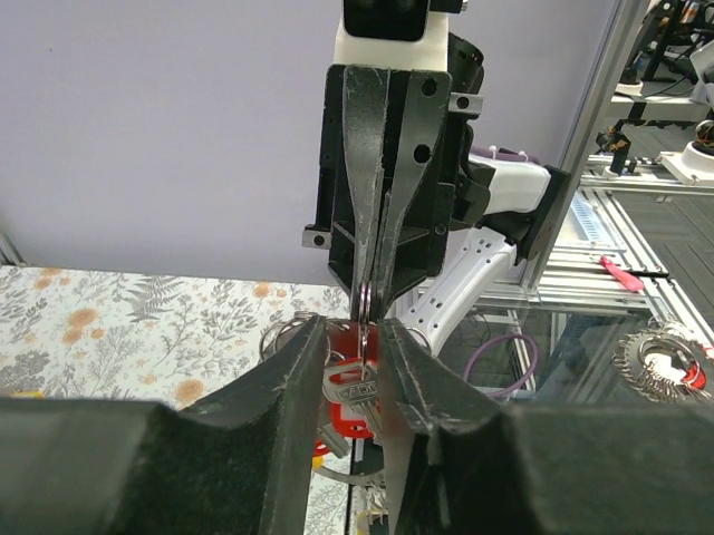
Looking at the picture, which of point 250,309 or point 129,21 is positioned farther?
point 250,309

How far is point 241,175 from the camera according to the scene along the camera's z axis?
731mm

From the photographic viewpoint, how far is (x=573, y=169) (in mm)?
655

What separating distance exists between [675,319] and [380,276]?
0.817m

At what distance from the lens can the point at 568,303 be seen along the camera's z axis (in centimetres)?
79.2

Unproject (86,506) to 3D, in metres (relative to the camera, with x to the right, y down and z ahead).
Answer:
(-0.018, 0.016, 0.029)

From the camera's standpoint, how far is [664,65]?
3.958m

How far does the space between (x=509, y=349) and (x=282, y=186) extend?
46.6 cm

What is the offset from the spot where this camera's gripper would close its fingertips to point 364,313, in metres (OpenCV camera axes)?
(0.005, -0.004, 0.008)

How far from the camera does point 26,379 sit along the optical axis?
63.4 cm

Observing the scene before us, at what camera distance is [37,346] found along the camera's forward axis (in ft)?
2.239

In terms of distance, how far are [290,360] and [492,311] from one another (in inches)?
29.60

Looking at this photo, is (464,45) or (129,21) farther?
(129,21)

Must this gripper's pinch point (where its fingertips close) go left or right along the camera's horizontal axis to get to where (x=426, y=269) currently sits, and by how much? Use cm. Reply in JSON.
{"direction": "right", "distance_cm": 3.9}

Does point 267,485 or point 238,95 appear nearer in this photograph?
point 267,485

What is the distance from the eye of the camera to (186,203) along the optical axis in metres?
0.775

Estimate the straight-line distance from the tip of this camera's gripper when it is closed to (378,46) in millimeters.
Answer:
149

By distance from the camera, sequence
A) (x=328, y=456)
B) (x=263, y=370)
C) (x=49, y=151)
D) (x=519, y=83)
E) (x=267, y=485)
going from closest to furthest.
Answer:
(x=267, y=485), (x=263, y=370), (x=328, y=456), (x=519, y=83), (x=49, y=151)

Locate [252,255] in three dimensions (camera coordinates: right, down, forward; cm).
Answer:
(-20.7, -3.4, 83.9)

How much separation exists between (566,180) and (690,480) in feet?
1.805

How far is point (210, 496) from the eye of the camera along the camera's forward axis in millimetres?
41

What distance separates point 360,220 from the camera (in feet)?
0.577

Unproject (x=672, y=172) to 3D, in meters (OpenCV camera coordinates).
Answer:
(0.818, -0.265, 1.122)

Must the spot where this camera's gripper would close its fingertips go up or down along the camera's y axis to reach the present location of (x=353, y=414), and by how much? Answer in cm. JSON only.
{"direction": "down", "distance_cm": 4.0}

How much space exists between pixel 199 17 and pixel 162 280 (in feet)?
1.482

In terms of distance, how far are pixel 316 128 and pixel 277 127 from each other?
61mm

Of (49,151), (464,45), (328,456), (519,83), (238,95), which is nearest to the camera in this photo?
(464,45)
